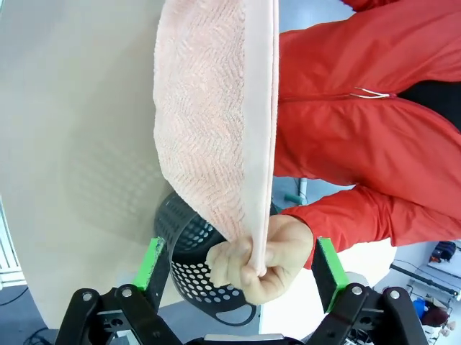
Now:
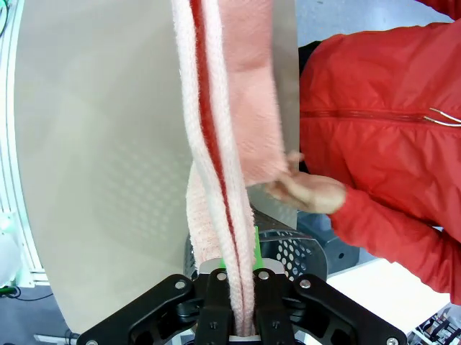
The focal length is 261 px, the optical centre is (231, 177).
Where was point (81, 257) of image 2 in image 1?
[57, 246]
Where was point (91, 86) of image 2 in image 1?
[68, 79]
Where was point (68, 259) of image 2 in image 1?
[44, 250]
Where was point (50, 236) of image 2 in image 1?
[25, 228]
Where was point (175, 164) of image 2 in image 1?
[143, 151]
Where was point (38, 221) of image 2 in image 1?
[13, 213]
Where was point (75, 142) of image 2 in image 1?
[51, 132]
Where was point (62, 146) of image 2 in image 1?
[39, 137]
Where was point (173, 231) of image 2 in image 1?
[142, 212]
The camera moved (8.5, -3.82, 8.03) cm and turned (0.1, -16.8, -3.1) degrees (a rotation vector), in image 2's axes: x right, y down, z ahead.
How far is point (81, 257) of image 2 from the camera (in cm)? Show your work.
In image 1: (57, 246)
Lens distortion: too large to triangulate
Depth ≈ 48.2 cm
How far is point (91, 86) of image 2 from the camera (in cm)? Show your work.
In image 1: (68, 79)
Lens distortion: too large to triangulate
Depth ≈ 42.2 cm
